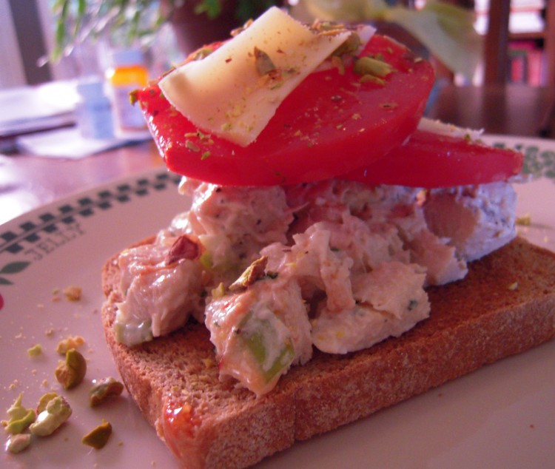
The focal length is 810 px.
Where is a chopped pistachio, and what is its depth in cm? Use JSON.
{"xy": [51, 417], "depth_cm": 15.9}
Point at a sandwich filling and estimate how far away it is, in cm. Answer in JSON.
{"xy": [307, 198], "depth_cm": 17.6}
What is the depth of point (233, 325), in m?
0.150
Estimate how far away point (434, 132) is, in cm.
18.7
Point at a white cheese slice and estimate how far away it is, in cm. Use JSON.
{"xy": [239, 78], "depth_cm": 16.8}
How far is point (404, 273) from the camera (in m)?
0.165
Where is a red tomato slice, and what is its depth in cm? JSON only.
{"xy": [303, 126], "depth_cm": 16.7}
